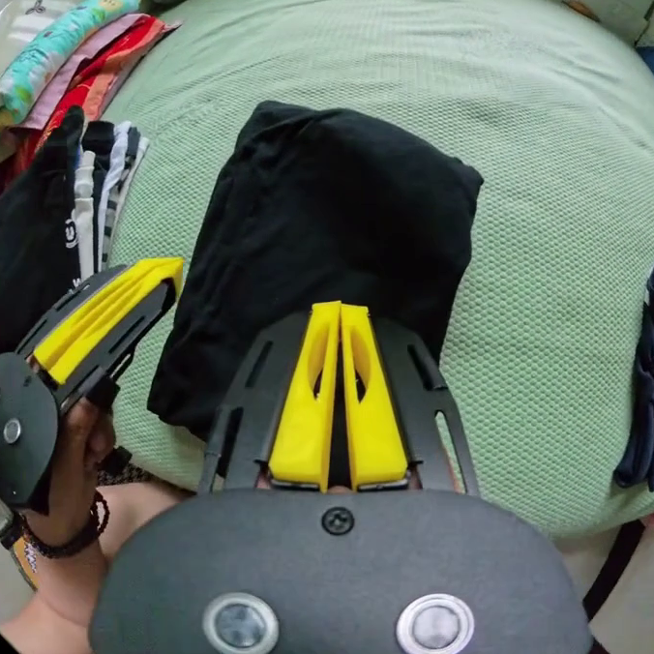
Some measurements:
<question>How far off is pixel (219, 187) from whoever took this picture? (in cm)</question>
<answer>approximately 29.2 cm</answer>
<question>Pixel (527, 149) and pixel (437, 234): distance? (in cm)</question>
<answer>approximately 25.7 cm</answer>
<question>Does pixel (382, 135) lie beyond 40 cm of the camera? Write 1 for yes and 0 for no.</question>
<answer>0</answer>
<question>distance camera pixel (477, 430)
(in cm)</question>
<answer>approximately 24.2 cm</answer>
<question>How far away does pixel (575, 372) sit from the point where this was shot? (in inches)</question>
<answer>approximately 8.8 in</answer>
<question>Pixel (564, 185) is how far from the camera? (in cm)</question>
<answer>approximately 24.1 cm</answer>
